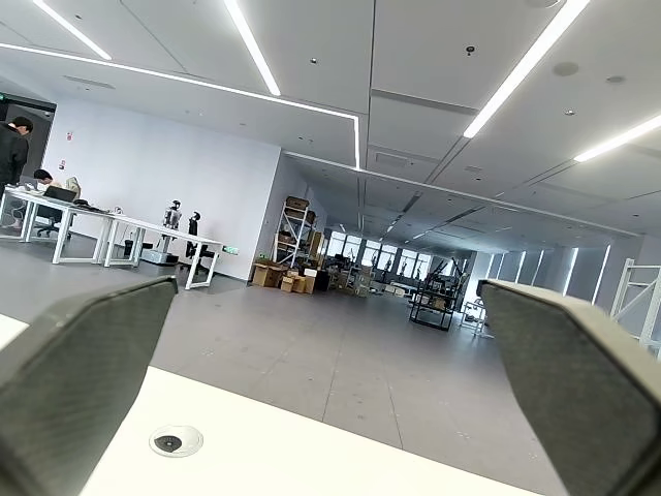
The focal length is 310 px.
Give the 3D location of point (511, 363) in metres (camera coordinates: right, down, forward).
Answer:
(0.044, 0.024, 0.077)

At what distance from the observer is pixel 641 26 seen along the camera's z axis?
65.14 inches

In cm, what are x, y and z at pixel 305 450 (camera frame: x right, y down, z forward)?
(-3.2, 23.6, 40.2)

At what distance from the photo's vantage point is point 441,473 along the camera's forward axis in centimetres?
42.1

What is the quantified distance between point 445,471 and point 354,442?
128 millimetres

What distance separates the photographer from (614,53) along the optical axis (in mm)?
1875

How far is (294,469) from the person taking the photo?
36.2 centimetres

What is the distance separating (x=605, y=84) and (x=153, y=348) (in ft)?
10.072

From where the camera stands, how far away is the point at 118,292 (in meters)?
0.067

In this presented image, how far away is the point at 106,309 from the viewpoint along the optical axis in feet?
0.204

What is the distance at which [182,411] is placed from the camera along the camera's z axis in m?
0.413

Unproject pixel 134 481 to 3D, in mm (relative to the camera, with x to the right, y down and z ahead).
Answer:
(-181, 200, 289)

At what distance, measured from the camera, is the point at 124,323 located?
0.069 meters

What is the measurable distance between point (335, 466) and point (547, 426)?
1.272 ft

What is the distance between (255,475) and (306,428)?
12.1 centimetres

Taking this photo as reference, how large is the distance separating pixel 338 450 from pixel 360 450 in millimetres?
35

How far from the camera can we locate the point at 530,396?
2.75 inches
